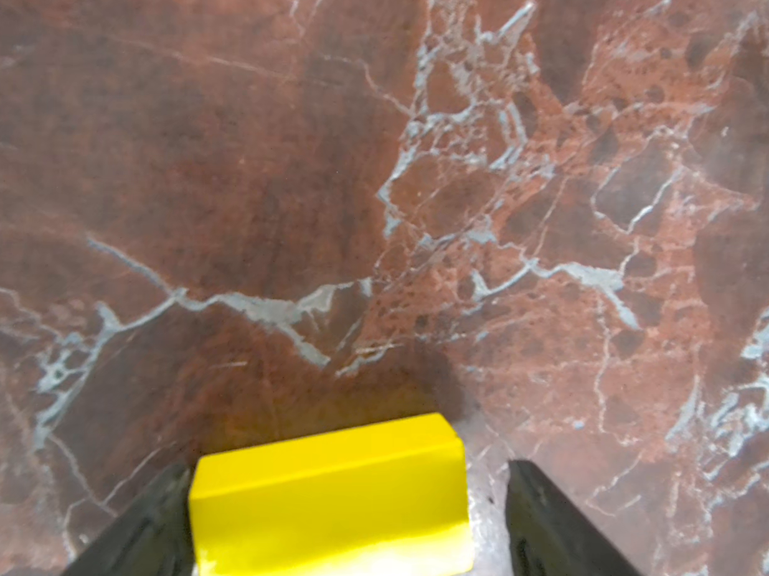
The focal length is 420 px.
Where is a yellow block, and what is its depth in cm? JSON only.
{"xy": [329, 517], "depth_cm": 8.7}
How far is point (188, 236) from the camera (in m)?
0.096
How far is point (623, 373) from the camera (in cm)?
11.9
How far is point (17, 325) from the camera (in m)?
0.092
